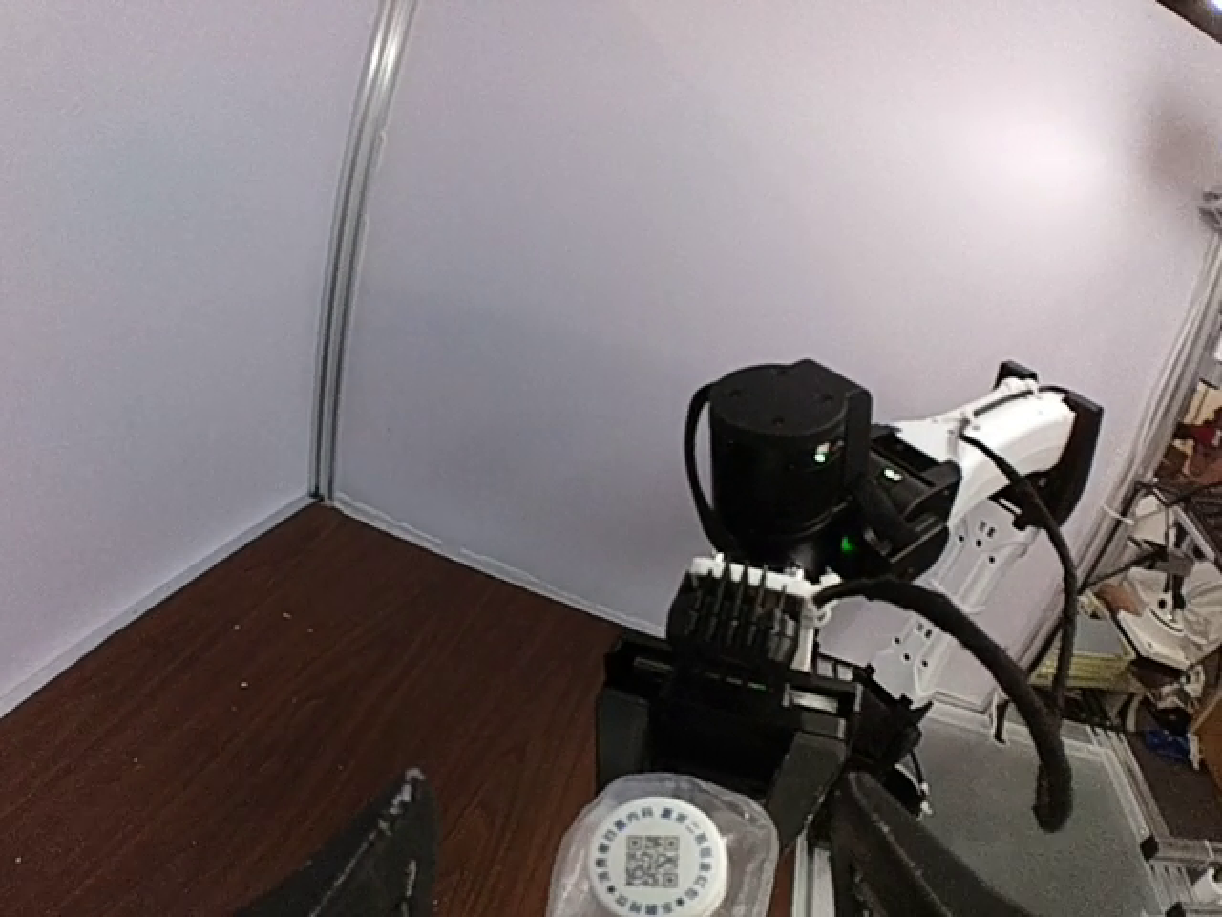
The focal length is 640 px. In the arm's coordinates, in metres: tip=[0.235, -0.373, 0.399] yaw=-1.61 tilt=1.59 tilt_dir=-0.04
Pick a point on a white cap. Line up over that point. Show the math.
White cap: pixel (655, 860)
Spot straight below the gripper: (598, 891)
Offset right in the picture ≈ 0.010 m
Offset up in the picture ≈ 0.006 m
Picture right, in the arm's axes = (cos(yaw), sin(yaw)) = (cos(-1.61), sin(-1.61)) = (-0.039, -0.999)
Picture up, in the arm's axes = (-sin(yaw), cos(yaw)) = (0.999, -0.039)
Move = offset right × picture right + offset up × picture up = 0.010 × (-0.039, -0.999) + 0.006 × (0.999, -0.039) = (0.006, -0.010) m
New position = tip + move = (0.235, -0.373) + (0.006, -0.010) = (0.241, -0.383) m
Length of the move = √(0.006² + (-0.010)²) = 0.012 m
Lined up already (within 0.02 m)? 0.012 < 0.02, so yes
